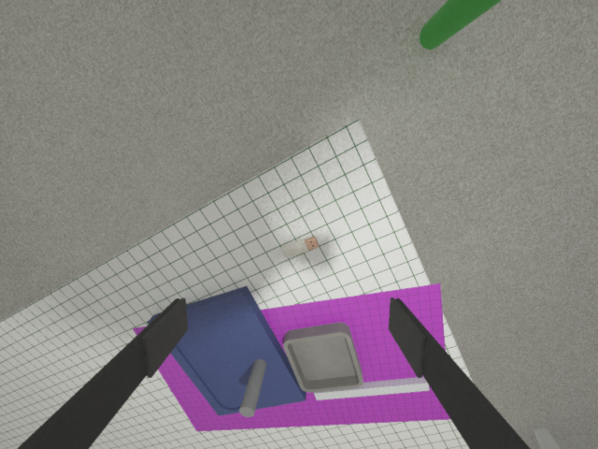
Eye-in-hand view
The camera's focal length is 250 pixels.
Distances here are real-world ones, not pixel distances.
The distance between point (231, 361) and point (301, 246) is 20.2 cm.
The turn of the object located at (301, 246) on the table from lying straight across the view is 22 deg.
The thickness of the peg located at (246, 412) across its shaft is 1.7 cm.
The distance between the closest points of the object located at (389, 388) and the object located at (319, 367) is 1.3 cm.
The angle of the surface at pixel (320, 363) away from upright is 90 deg.
